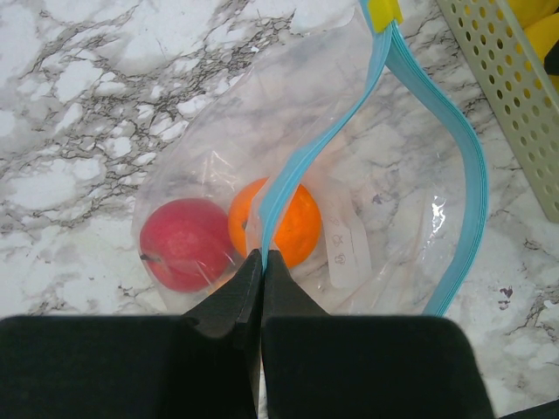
The surface at (426, 159) has a depth from the camera of 31 cm.
The surface at (435, 262) has a depth from the camera of 30 cm.
From the viewpoint of this photo, the surface at (436, 250) is 31 cm away.
